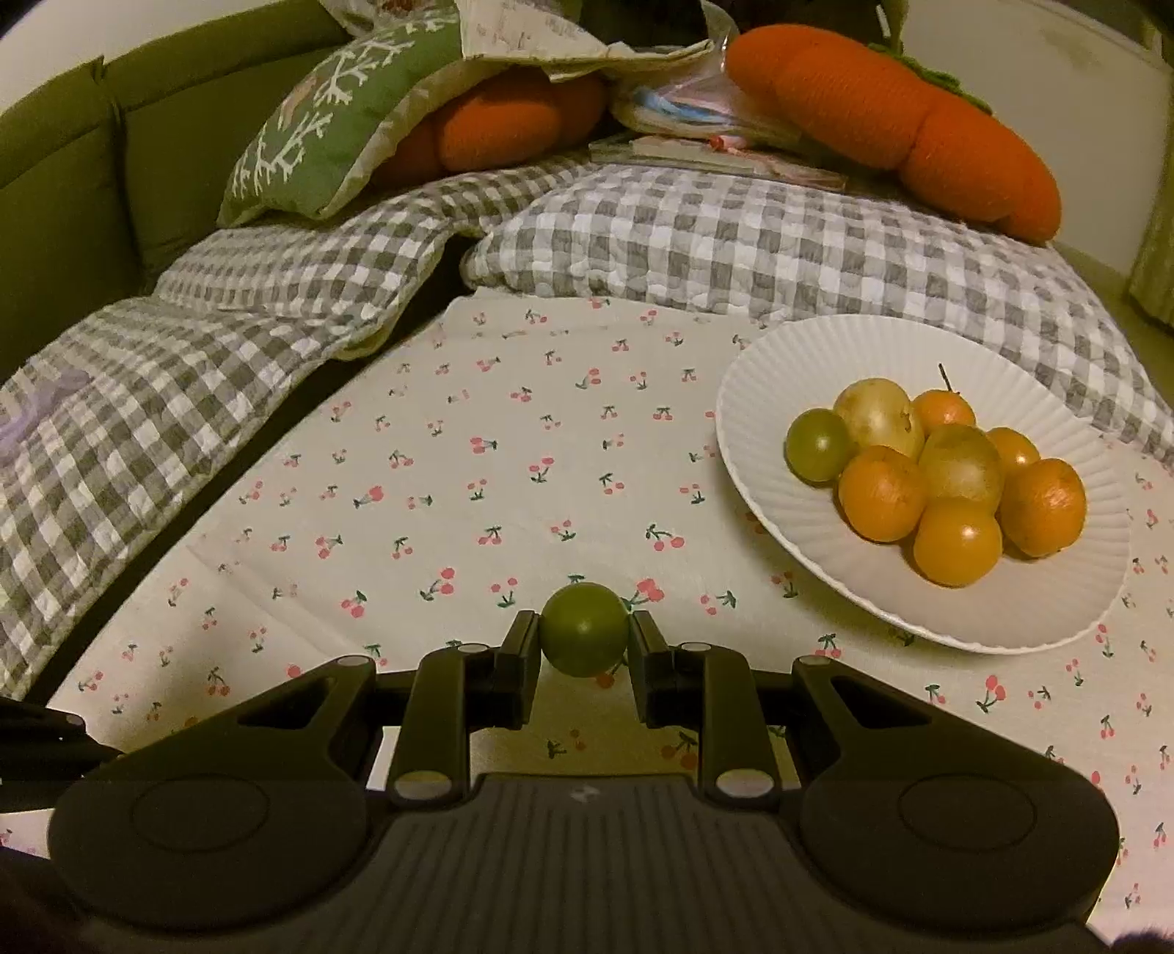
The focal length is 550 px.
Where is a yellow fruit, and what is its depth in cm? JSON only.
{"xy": [882, 485], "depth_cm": 18.1}
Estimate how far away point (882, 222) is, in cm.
32.3
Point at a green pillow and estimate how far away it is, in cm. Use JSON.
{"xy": [320, 147], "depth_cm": 37.1}
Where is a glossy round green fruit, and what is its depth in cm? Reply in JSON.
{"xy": [585, 617], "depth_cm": 13.5}
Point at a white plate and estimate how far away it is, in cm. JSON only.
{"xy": [1025, 607], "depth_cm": 15.2}
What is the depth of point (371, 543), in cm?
24.8
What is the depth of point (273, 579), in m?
0.237
